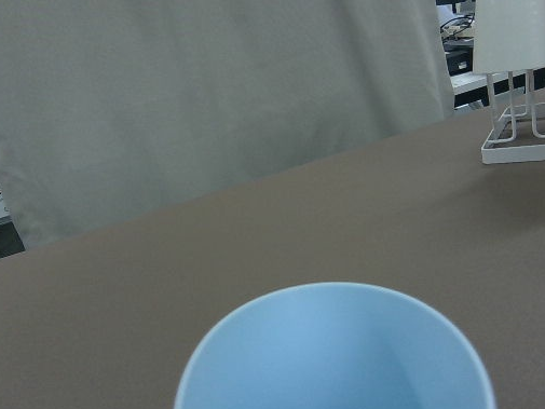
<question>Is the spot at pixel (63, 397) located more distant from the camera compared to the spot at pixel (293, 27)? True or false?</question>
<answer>False</answer>
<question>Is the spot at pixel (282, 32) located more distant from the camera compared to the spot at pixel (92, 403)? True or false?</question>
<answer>True</answer>
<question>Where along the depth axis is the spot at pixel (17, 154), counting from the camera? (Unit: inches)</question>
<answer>43.6 in</answer>
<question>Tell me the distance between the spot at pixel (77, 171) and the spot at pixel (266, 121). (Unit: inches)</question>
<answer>17.0 in</answer>
